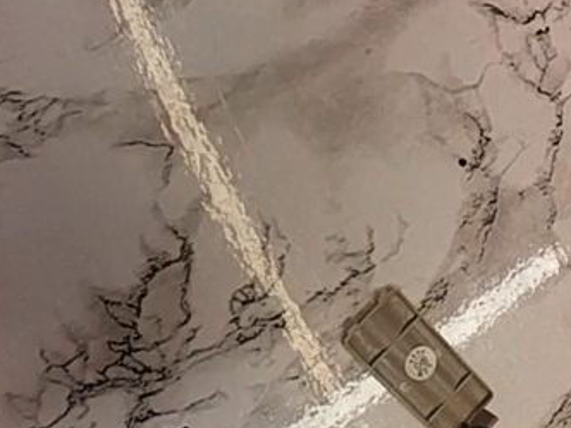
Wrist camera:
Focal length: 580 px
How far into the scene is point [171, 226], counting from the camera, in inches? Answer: 6.4 in.
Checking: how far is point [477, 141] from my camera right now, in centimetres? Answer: 18.3 cm.
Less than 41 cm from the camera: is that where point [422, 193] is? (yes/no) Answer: Yes.
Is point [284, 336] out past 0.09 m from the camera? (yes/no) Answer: Yes.
